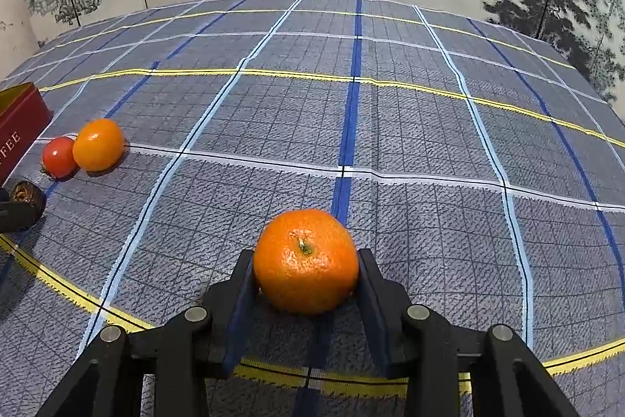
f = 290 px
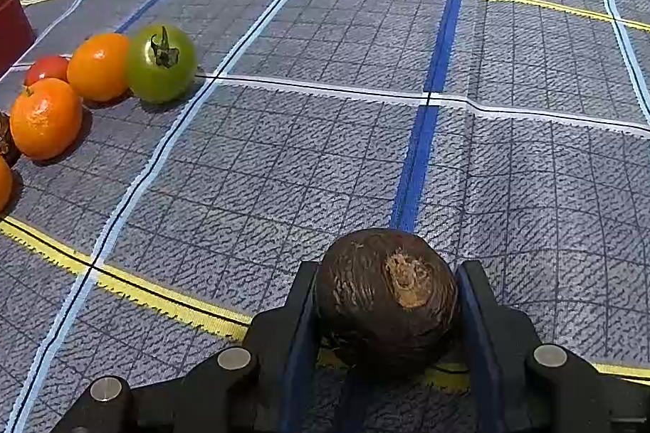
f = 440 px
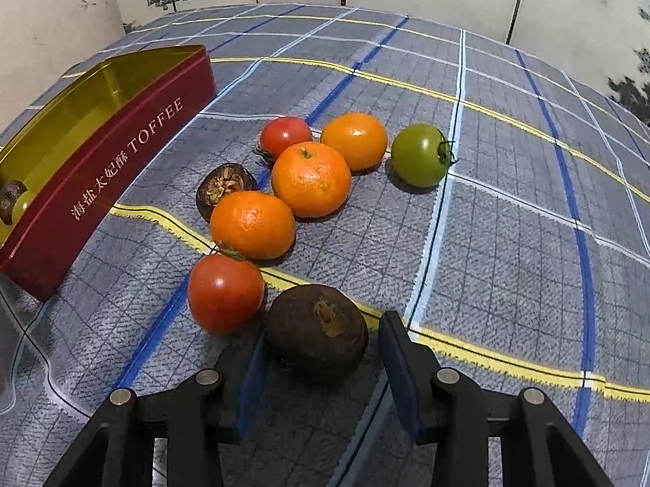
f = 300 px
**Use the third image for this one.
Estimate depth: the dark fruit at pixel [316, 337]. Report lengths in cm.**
9.5 centimeters

